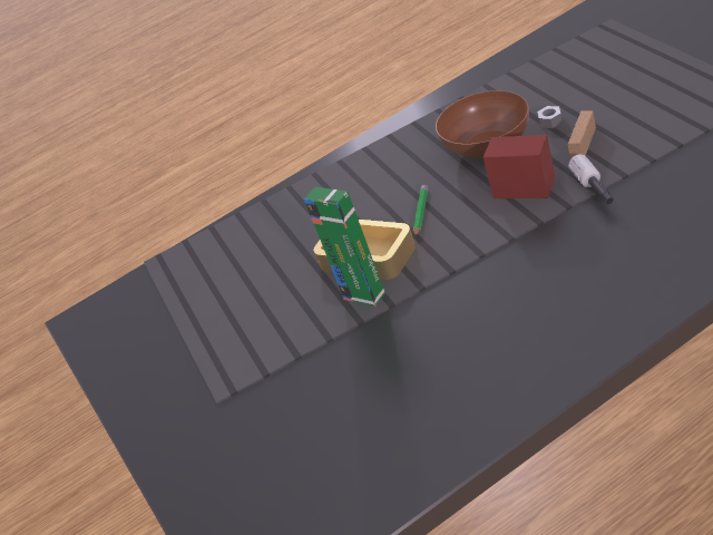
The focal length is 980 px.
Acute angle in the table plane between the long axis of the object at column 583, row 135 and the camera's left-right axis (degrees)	67
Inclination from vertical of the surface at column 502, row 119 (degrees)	48
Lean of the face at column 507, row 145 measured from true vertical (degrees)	90
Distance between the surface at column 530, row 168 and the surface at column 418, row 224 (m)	0.14
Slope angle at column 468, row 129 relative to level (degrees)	40
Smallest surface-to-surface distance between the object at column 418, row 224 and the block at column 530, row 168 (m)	0.08
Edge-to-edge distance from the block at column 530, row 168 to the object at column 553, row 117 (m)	0.10
